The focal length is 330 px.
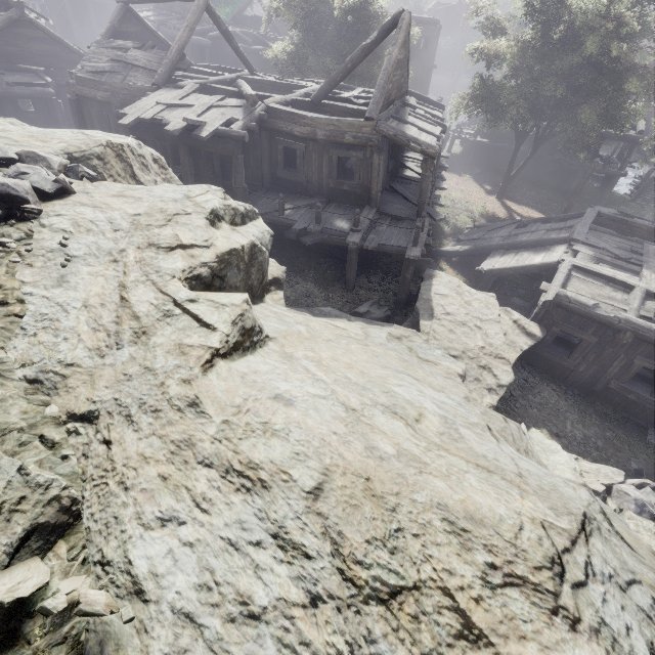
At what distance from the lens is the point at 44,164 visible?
17.9ft

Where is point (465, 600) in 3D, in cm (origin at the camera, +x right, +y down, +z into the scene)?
(72, 142, 171)

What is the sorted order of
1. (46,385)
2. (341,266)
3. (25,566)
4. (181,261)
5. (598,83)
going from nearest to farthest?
1. (25,566)
2. (46,385)
3. (181,261)
4. (341,266)
5. (598,83)

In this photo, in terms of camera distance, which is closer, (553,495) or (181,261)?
(553,495)

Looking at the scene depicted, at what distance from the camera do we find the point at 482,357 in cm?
948

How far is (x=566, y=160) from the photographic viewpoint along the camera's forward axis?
1026 inches

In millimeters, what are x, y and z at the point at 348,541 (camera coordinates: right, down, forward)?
(116, 1184, 1809)

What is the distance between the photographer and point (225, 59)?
102 ft

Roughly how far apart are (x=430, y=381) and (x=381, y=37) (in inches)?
612

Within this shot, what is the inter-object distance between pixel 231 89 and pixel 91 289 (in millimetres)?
15835

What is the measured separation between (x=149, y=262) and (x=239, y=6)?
176 feet

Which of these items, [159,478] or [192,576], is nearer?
[192,576]

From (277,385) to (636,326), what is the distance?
11.7 m

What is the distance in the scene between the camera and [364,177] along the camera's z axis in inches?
517

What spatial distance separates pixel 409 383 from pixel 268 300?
332 cm

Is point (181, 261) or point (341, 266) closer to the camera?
point (181, 261)

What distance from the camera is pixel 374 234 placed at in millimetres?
12562

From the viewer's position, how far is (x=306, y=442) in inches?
86.8

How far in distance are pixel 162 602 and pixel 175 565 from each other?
150mm

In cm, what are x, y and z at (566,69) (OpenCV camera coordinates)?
(1238, -1339, 1697)

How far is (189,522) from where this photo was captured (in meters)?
1.89

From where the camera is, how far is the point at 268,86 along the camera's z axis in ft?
59.1

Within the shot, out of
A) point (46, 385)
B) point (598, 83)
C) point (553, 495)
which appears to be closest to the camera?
point (553, 495)
